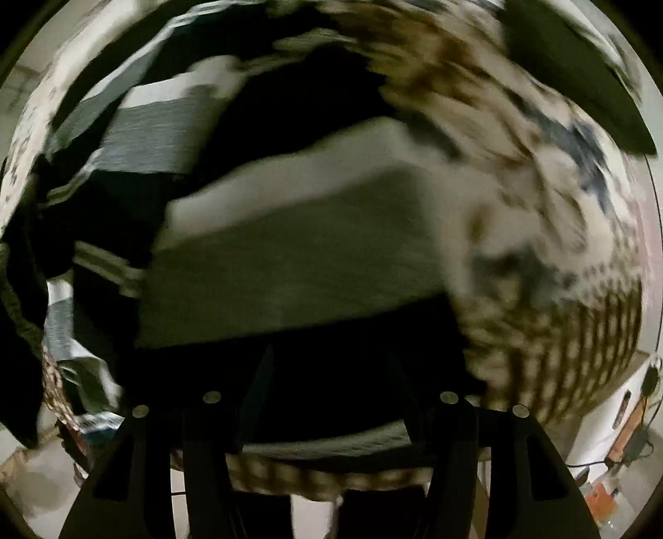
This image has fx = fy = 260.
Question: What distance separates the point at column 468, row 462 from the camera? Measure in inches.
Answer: About 1.9 inches.

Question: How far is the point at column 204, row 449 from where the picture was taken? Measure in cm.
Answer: About 5.3 centimetres.

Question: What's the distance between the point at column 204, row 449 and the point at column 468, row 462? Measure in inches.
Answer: About 2.8 inches.

